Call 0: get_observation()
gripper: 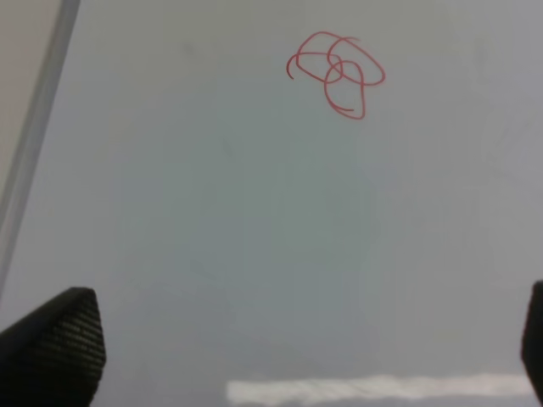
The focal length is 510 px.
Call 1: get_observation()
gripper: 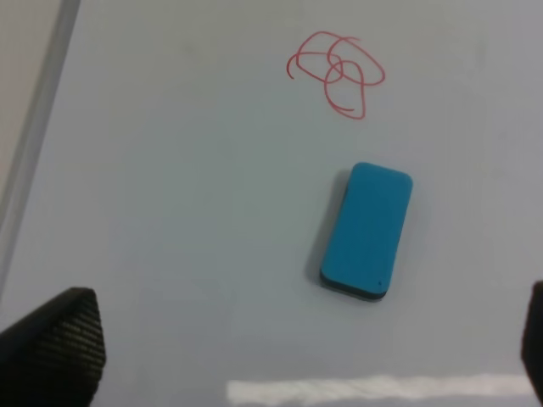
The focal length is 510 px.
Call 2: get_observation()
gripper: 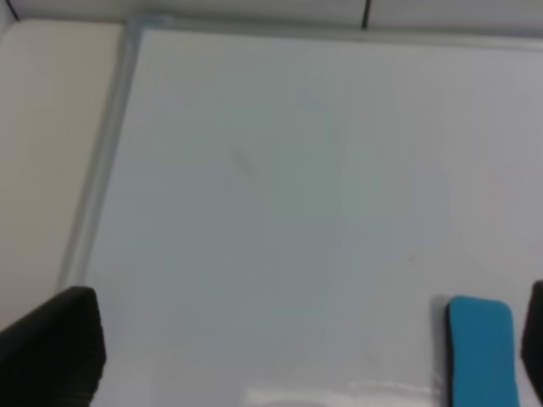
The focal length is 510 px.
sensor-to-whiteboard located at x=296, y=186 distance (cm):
43.8
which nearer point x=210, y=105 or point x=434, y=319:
point x=434, y=319
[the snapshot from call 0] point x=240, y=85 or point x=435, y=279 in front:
point x=435, y=279
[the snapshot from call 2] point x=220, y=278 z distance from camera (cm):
40.9
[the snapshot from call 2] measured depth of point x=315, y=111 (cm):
46.6
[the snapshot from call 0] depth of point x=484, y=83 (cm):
48.6
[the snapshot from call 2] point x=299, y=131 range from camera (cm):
45.7
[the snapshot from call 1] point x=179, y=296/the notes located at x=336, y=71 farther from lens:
notes located at x=336, y=71
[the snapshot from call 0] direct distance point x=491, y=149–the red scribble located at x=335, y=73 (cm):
15.4
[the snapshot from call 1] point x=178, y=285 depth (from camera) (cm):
38.6
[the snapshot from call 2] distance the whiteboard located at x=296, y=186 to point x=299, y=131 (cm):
5.3
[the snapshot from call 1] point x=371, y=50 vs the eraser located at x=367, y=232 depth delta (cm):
10.1
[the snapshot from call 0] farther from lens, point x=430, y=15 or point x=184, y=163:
point x=430, y=15
